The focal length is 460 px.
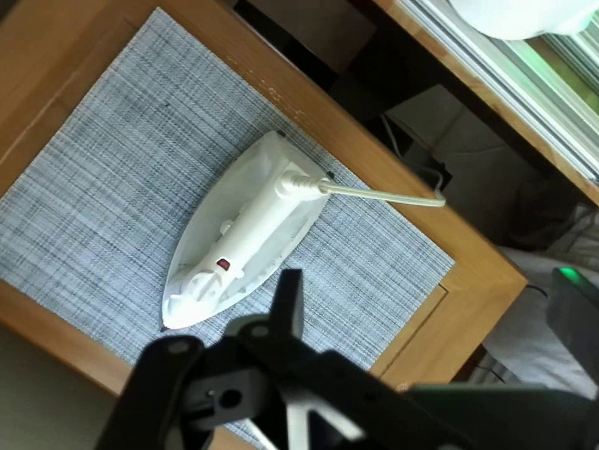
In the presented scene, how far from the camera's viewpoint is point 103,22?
0.503m

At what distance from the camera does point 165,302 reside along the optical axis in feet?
1.668

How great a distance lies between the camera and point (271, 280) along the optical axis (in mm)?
543

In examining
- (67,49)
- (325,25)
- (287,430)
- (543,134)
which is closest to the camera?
(287,430)

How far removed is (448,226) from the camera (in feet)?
1.815

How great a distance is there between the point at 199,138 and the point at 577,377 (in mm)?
653

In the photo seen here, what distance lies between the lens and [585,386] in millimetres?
657

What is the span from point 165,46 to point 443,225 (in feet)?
1.238

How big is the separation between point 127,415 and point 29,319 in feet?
1.686

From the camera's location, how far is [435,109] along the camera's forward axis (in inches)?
46.36

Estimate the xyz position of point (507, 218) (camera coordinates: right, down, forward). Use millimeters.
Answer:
(573, -18, 1214)

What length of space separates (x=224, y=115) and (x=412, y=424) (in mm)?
484

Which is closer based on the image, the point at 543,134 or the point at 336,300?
the point at 543,134

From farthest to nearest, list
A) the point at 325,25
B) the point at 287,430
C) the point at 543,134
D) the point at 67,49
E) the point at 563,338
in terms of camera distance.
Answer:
the point at 325,25 > the point at 67,49 > the point at 543,134 > the point at 563,338 > the point at 287,430

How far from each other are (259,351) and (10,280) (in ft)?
1.675

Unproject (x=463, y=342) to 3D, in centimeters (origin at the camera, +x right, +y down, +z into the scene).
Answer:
(21.0, 15.0, 57.0)

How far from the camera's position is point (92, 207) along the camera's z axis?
521 mm

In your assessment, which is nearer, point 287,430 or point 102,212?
point 287,430

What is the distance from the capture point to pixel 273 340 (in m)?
0.113

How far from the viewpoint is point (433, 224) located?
552 millimetres

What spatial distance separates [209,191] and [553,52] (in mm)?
380

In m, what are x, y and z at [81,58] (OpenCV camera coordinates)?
(-0.227, -0.174, 0.505)

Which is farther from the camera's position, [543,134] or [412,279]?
[412,279]
